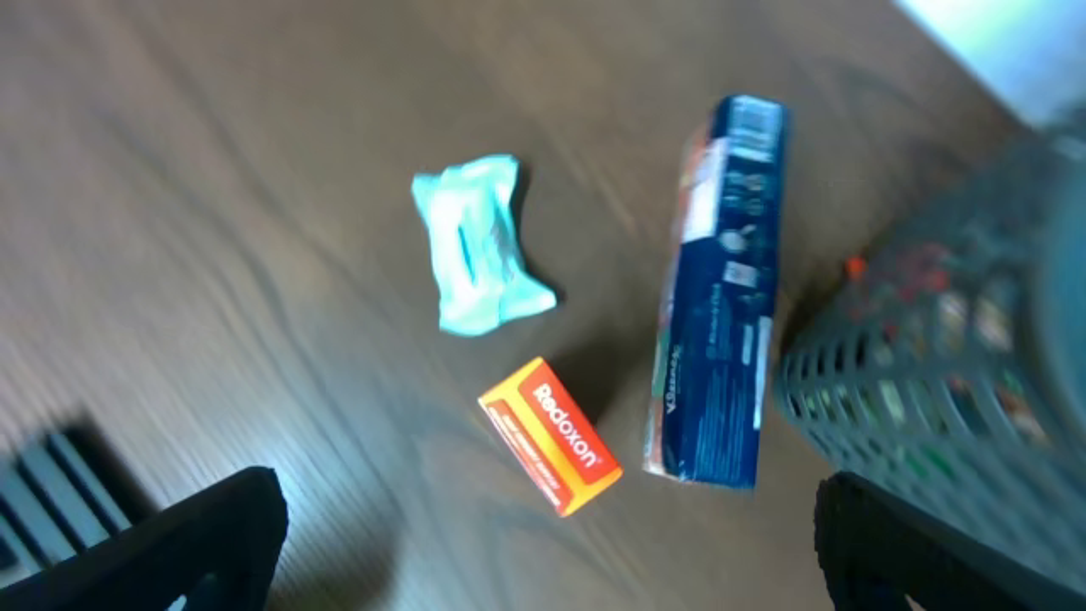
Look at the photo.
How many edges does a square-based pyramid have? Eight edges
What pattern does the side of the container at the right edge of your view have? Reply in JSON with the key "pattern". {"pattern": "rows of slotted holes"}
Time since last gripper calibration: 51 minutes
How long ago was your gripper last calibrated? My gripper was last calibrated 51 minutes ago.
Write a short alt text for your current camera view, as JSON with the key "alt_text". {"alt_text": "Small packages on a dark wooden surface beside a basket, seen from above between gripper fingers"}
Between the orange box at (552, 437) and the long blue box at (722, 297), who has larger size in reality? long blue box
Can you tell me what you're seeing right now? I see a small teal packet, an orange Redoxon box and a long dark blue box lying on a brown wood-grain surface, with a grey-green basket on the right and my black gripper fingers at the bottom.
